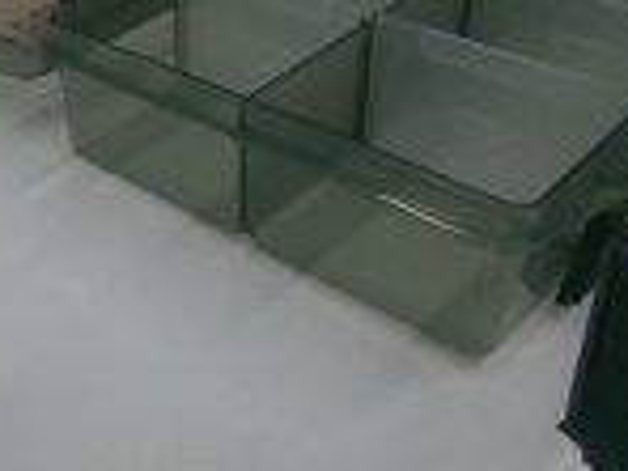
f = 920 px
Camera-wise, point (x=142, y=362) or point (x=328, y=108), which is closer?
=> point (x=142, y=362)
Measure how far point (x=566, y=299) and point (x=447, y=405) are from each other. [cm]
=> 3.7
What is the depth value of point (x=235, y=116)? [cm]
=> 20.5
What's the distance from my viewpoint to point (x=447, y=405)? [cm]
=> 19.6
Please verify whether the lens is less than 51 cm from point (x=375, y=129). Write 1 for yes and 0 for no.
=> 1
How far does point (x=566, y=299) lie from the point of view of this shot? [cm]
=> 21.3
What's the camera depth reading for point (x=439, y=409)? [cm]
=> 19.5
Next, the distance between point (x=375, y=129) and point (x=235, y=116). [cm]
=> 5.1
